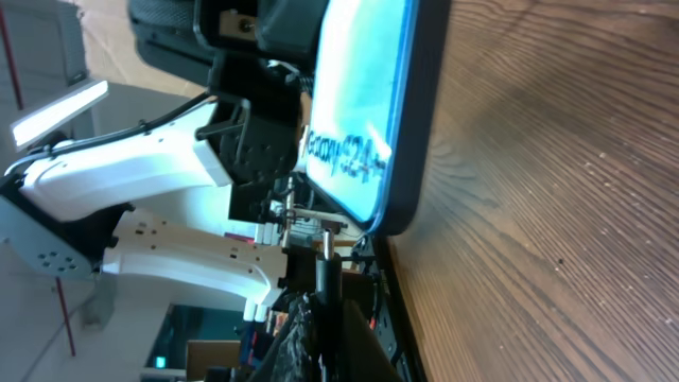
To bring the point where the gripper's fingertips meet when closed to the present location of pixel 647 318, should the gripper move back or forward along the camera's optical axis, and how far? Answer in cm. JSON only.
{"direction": "forward", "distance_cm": 8.1}

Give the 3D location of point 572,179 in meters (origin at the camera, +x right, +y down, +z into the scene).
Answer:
(0.162, -0.007, 0.234)

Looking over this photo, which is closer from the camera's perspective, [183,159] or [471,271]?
[183,159]

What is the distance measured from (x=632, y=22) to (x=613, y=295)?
0.17 m

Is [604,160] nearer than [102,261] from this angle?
Yes

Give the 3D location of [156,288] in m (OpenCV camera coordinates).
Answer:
(-2.076, 1.138, 3.943)

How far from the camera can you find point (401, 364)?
15.59 inches

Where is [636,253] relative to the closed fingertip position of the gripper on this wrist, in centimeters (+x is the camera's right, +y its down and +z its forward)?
(16.4, 0.0, 9.2)

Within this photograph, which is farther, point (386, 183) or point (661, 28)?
point (661, 28)

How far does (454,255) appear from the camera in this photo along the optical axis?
357mm

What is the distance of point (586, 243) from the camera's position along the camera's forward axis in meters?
0.22

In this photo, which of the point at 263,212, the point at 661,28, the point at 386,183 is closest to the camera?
the point at 386,183

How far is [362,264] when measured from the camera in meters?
0.55

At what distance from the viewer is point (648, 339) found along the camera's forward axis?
17.4 centimetres

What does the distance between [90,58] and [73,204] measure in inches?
25.58

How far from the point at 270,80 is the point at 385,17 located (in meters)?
0.19

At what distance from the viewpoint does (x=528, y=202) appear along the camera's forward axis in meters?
0.27

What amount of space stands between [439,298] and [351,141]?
33.8 cm

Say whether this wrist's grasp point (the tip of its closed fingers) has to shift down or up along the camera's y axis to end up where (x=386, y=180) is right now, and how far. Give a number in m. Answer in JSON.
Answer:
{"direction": "up", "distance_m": 0.036}

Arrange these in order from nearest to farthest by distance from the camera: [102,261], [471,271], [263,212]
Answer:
1. [471,271]
2. [102,261]
3. [263,212]

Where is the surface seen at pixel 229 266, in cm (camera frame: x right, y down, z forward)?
(-12.6, 9.1, 40.6)

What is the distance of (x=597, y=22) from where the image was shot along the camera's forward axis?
0.24 metres

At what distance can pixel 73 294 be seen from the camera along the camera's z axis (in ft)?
11.98

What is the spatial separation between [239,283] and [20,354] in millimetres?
4341

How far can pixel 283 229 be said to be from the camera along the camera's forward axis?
2659 mm

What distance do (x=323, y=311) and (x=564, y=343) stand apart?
0.695 feet

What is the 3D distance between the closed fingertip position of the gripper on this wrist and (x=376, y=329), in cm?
39.6
